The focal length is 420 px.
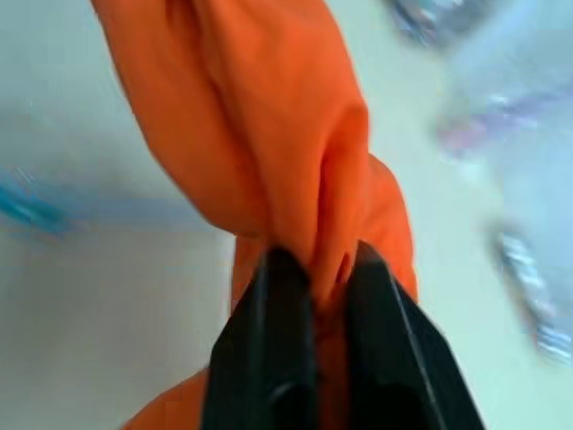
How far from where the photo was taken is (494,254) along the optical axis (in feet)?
1.648

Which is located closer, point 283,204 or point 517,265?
point 283,204

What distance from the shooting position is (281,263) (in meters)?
0.071

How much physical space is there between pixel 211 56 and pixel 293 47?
17 mm

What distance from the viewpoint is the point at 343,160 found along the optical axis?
0.243ft

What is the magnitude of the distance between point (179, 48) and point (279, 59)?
23 millimetres

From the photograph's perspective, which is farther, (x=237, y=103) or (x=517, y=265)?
(x=517, y=265)

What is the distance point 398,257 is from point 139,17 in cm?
9.0

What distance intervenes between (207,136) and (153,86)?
0.017m

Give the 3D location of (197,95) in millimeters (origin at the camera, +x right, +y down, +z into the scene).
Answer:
(-19, -25, 88)

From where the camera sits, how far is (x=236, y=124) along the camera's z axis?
8.3 centimetres

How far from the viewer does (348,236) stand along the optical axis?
0.071m

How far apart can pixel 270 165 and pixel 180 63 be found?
0.112ft

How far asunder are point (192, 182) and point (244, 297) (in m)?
0.033

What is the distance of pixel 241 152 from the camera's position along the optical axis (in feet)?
0.274

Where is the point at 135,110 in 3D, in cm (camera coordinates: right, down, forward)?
(-3.3, -2.3, 9.1)

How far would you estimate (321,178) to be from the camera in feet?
0.243

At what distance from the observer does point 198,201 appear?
0.090m

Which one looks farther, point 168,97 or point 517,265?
point 517,265

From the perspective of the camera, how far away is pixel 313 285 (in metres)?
0.071

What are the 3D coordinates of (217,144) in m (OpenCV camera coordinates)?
(-0.014, -0.015, 0.086)
